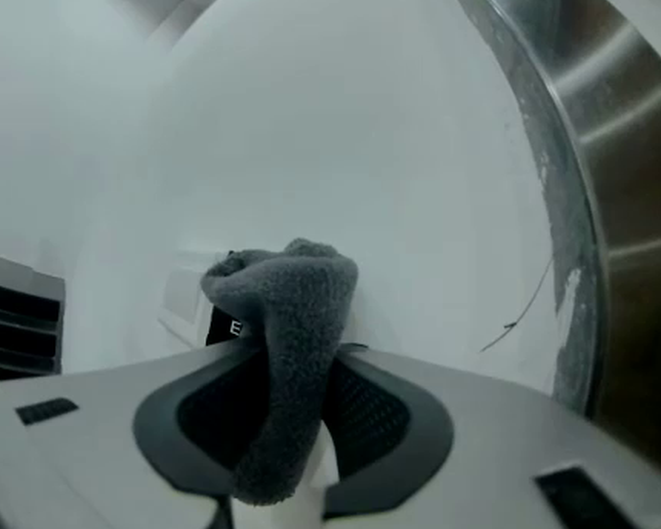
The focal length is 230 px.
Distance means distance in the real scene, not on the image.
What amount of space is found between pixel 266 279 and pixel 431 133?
0.11 m

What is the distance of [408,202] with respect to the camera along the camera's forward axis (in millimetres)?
110

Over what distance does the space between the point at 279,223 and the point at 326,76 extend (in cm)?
13.5

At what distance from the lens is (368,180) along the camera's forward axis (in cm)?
12.2

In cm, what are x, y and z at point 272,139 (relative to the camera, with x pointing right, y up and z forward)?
(-4.7, 10.6, 17.1)

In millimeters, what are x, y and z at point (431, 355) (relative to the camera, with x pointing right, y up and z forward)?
(42, -39, 95)

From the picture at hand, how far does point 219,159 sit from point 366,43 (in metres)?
0.18

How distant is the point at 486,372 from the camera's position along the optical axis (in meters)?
0.08

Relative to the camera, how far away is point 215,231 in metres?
0.18

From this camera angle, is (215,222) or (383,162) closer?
(383,162)

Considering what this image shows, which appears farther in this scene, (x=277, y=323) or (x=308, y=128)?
(x=308, y=128)

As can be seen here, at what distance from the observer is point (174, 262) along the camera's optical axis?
20.7 cm

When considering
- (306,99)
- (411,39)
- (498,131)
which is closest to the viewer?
(498,131)

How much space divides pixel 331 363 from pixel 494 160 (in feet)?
0.37

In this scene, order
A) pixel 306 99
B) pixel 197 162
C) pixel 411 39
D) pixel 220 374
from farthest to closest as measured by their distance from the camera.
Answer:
pixel 197 162
pixel 306 99
pixel 411 39
pixel 220 374

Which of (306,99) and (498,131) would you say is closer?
(498,131)

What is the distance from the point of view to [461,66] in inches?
3.90

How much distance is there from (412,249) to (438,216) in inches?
0.77

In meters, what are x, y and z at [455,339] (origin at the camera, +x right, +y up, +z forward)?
(0.051, -0.031, 0.091)

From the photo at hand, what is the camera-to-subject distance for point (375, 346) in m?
0.11

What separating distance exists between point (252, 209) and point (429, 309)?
0.446 feet

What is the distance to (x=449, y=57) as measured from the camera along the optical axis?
103mm

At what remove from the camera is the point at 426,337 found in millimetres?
97
